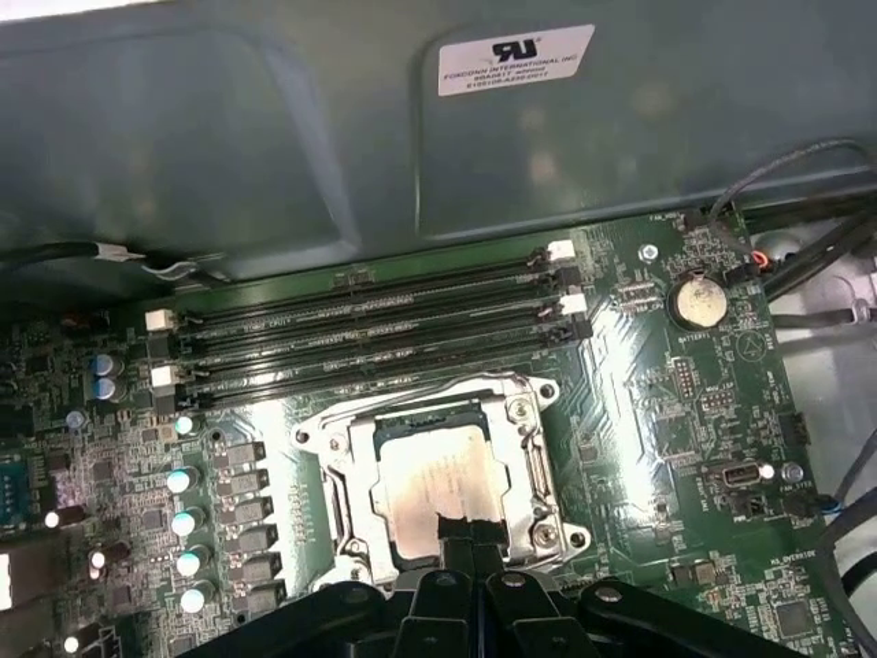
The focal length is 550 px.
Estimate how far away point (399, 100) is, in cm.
11.7
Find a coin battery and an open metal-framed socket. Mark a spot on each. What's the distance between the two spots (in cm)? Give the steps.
Coin battery: pixel (700, 299), depth ~ 21.3 cm
Open metal-framed socket: pixel (532, 410), depth ~ 20.6 cm
Offset in the image plane ~ 8.0 cm
Depth offset = 21.3 - 20.6 = 0.7 cm
Straight-line distance = sqrt(offset in the image plane**2 + depth offset**2) = sqrt(8.0**2 + 0.7**2) = 8.0 cm
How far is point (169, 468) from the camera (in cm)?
20.4
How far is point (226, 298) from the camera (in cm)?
21.3
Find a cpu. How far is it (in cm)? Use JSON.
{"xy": [428, 483], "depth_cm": 19.8}
